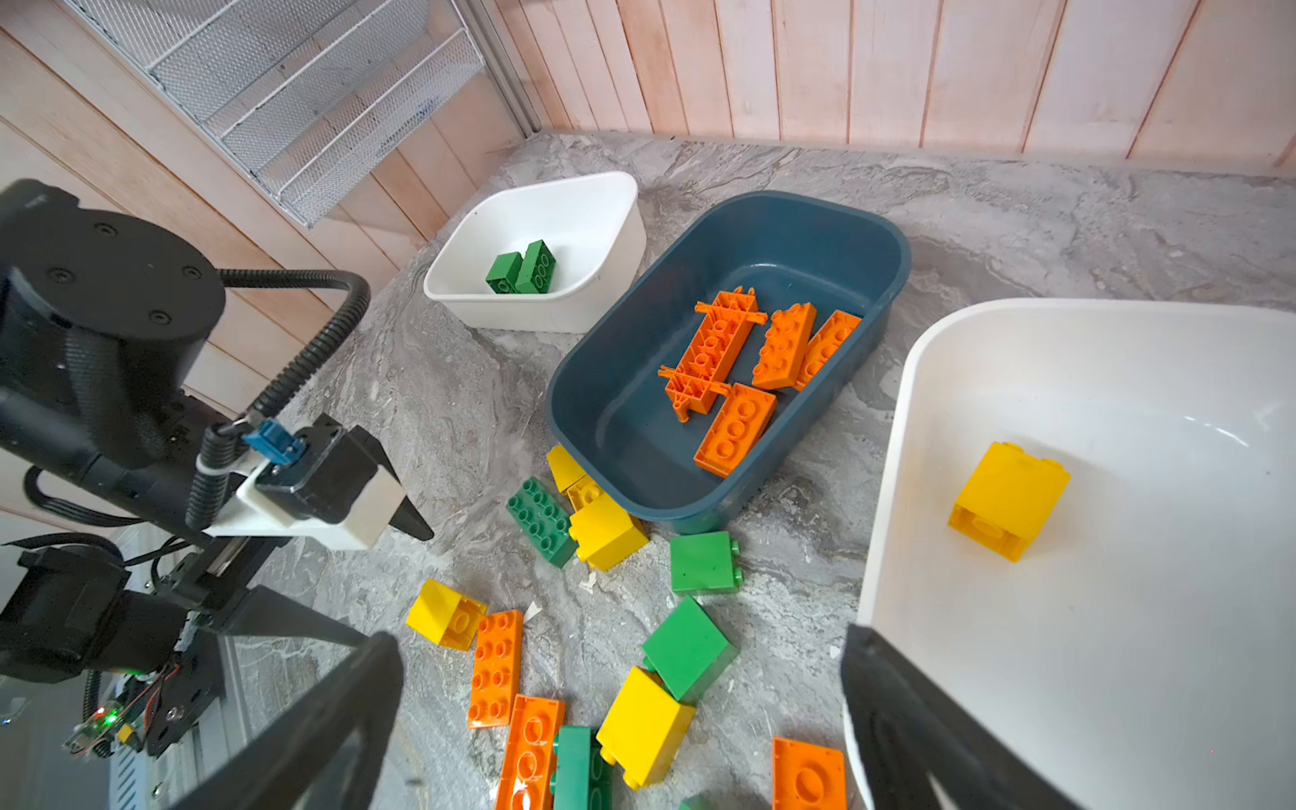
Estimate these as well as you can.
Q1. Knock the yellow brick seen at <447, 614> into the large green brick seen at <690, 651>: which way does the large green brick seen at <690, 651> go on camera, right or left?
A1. right

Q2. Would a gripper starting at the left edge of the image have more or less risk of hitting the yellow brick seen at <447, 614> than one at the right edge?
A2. more

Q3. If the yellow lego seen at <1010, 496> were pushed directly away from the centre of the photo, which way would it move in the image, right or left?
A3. right

